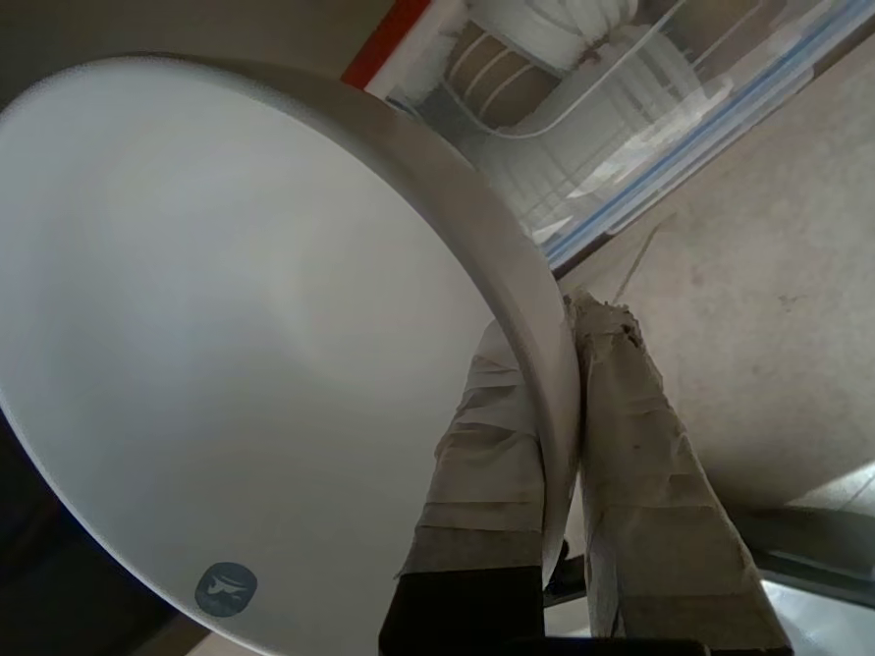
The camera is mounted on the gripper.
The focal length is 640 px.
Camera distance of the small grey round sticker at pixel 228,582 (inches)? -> 5.2in
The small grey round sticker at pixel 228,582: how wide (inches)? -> 0.4in
